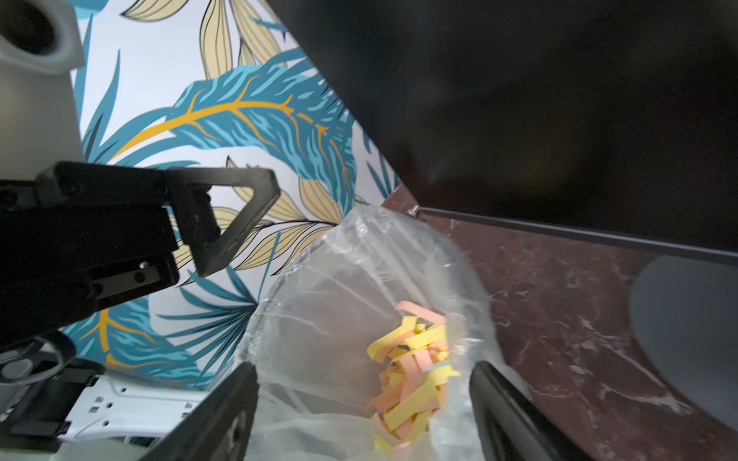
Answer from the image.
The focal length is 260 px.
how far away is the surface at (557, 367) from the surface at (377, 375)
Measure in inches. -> About 9.3 in apart.
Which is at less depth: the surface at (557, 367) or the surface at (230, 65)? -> The surface at (557, 367) is closer to the camera.
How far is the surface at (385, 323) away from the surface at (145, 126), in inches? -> Roughly 20.4 in.
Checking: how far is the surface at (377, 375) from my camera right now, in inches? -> Its depth is about 15.4 in.
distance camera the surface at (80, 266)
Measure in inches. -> 4.7 in.
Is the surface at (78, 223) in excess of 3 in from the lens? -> yes
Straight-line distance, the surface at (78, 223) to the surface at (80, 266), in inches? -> Roughly 0.8 in in a straight line.
